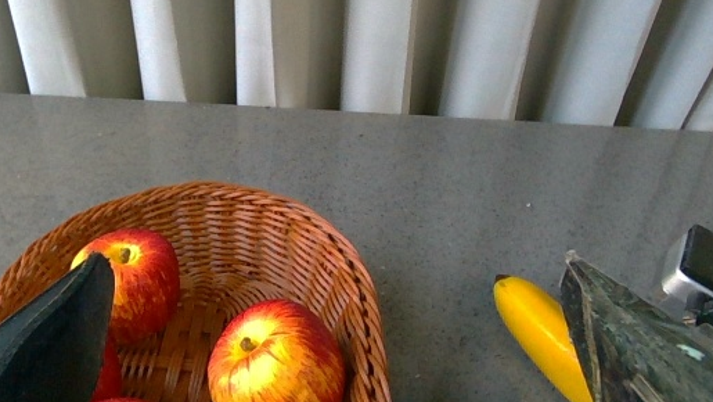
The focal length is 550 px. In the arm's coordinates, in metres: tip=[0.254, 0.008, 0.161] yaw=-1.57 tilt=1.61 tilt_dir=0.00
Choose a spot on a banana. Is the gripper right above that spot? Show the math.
Banana: at (542, 333)
Going straight down, the gripper lands: below the picture
Error right in the picture ≈ 0.170 m
Error up in the picture ≈ 0.184 m
Picture right, in the arm's axes = (cos(yaw), sin(yaw)) = (cos(-1.57), sin(-1.57)) = (0.001, -1.000)
Picture up, in the arm's axes = (-sin(yaw), cos(yaw)) = (1.000, 0.001)
Move = error right · picture right + error up · picture up = 0.170 · (0.001, -1.000) + 0.184 · (1.000, 0.001) = (0.184, -0.170) m
Goal = tip + move = (0.254, 0.008) + (0.184, -0.170) = (0.438, -0.162) m
Length of the move = √(0.184² + (-0.170)²) = 0.251 m
Lined up (within 0.02 m)? 0.251 ≥ 0.02, so no
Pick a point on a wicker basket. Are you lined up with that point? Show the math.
Wicker basket: at (355, 275)
Going straight down, the gripper lands: below the picture
Error right in the picture ≈ 0.043 m
Error up in the picture ≈ 0.187 m
Picture right, in the arm's axes = (cos(yaw), sin(yaw)) = (cos(-1.57), sin(-1.57)) = (0.001, -1.000)
Picture up, in the arm's axes = (-sin(yaw), cos(yaw)) = (1.000, 0.001)
Move = error right · picture right + error up · picture up = 0.043 · (0.001, -1.000) + 0.187 · (1.000, 0.001) = (0.187, -0.043) m
Goal = tip + move = (0.254, 0.008) + (0.187, -0.043) = (0.441, -0.035) m
Length of the move = √(0.187² + (-0.043)²) = 0.192 m
Lined up (within 0.02 m)? 0.192 ≥ 0.02, so no
